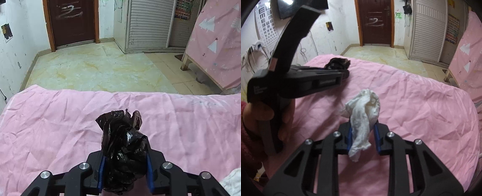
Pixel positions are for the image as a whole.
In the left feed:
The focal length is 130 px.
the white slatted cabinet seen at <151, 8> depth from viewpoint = 148 centimeters
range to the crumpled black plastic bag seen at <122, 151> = 9 centimeters
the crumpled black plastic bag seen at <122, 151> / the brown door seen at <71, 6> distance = 238 centimeters
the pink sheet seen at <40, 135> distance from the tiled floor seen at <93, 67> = 159 centimeters
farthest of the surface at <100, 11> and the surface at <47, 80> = the surface at <100, 11>
